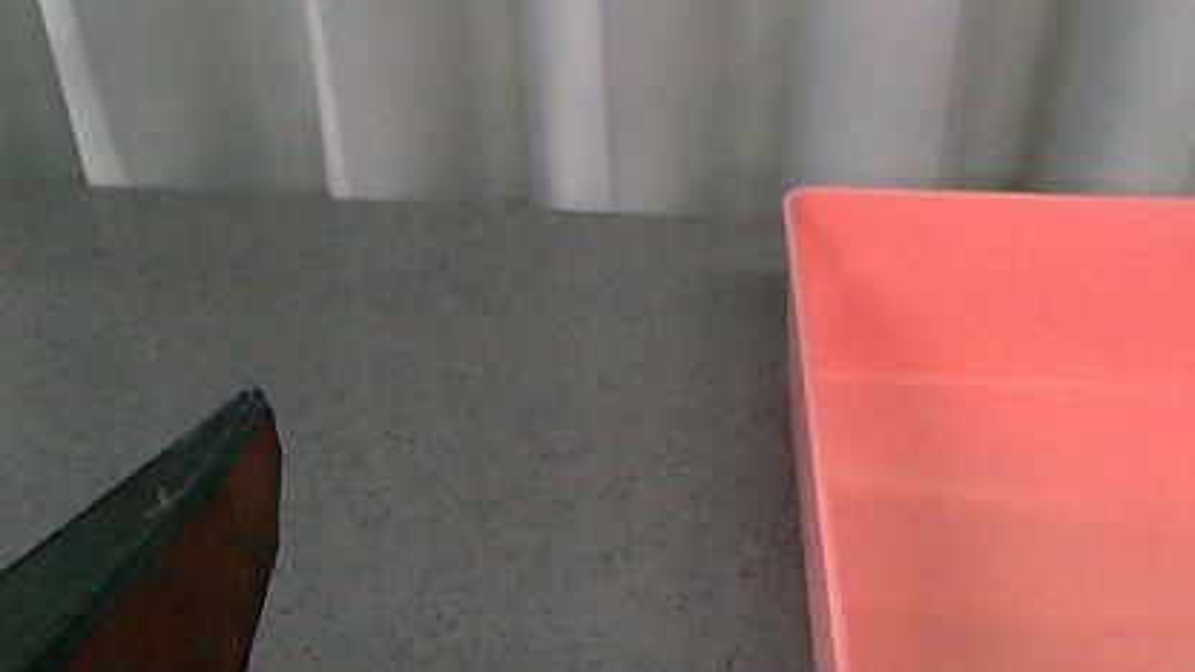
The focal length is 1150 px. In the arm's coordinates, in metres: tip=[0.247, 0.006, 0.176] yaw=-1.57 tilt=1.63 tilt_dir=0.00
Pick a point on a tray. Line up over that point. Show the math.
Tray: pixel (1055, 664)
Where the gripper would land: below the image
Error right in the image ≈ 0.137 m
Error up in the image ≈ 0.209 m
Image right, in the arm's axes = (cos(yaw), sin(yaw)) = (cos(-1.57), sin(-1.57)) = (0.001, -1.000)
Image up, in the arm's axes = (-sin(yaw), cos(yaw)) = (1.000, 0.001)
Move = error right · image right + error up · image up = 0.137 · (0.001, -1.000) + 0.209 · (1.000, 0.001) = (0.209, -0.137) m
Target = tip + move = (0.247, 0.006) + (0.209, -0.137) = (0.456, -0.131) m
Distance to move = √(0.209² + (-0.137)²) = 0.250 m
Lined up before moving (within 0.02 m)? 0.250 ≥ 0.02, so no
